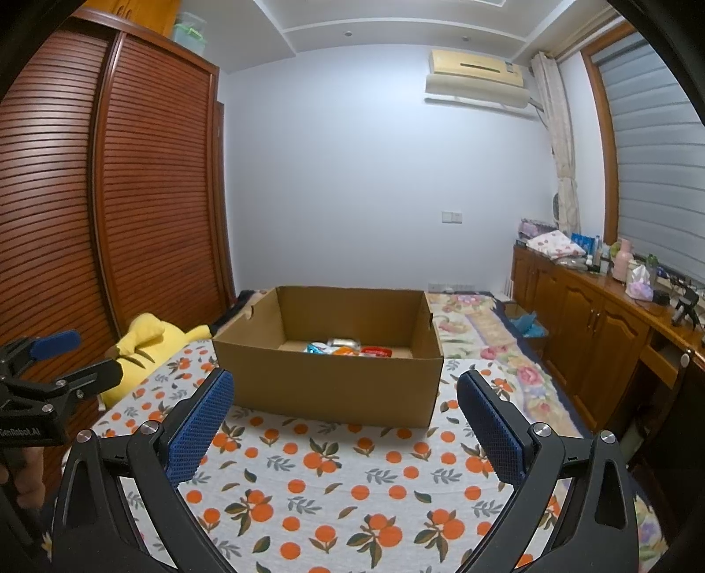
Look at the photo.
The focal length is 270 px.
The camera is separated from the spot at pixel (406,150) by 1.883 meters.
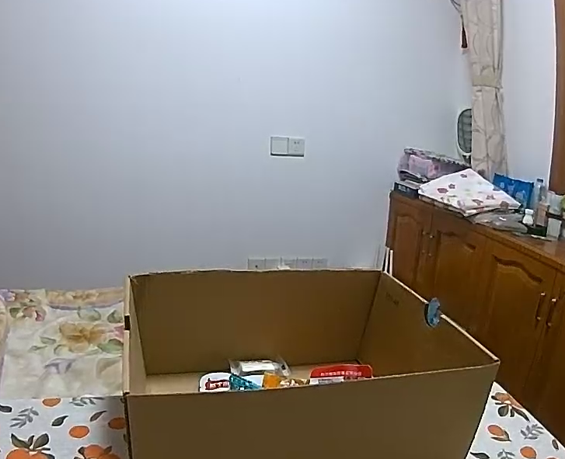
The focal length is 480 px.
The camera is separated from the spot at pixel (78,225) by 2.051 meters.
